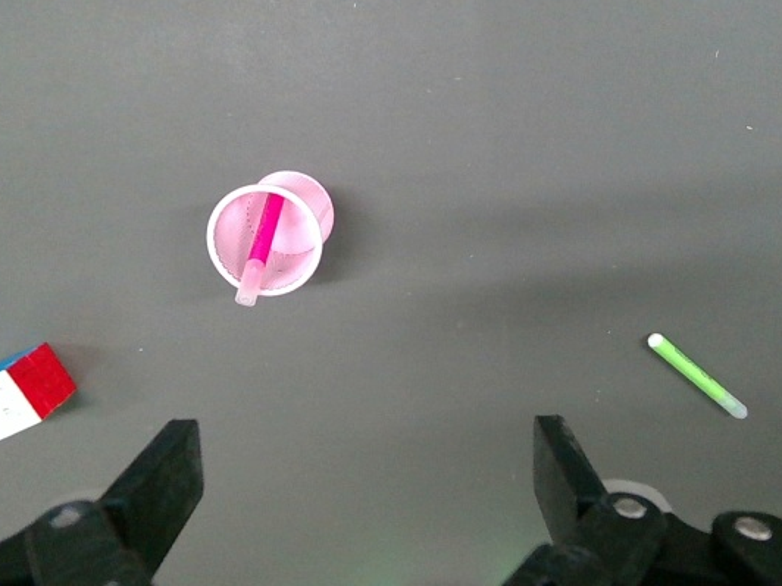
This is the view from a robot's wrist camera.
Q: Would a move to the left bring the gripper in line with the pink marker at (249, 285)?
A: Yes
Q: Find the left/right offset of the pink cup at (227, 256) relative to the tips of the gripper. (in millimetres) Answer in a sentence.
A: For the fingers to line up with the pink cup at (227, 256), the hand should shift 135 millimetres to the left.
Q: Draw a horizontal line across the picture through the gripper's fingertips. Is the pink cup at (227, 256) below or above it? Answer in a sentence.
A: In the picture, the pink cup at (227, 256) is above the gripper's fingertips.
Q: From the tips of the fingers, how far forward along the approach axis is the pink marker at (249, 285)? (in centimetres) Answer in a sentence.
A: The forward offset of the pink marker at (249, 285) from the gripper's fingertips along the gripper's pointing direction is 28.0 centimetres.
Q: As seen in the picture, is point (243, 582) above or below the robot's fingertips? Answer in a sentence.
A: Point (243, 582) appears below the robot's fingertips in the picture.
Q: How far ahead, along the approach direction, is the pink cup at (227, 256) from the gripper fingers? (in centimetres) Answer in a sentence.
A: The pink cup at (227, 256) lies ahead of the gripper tips, along the gripper axis, by 30.1 centimetres.
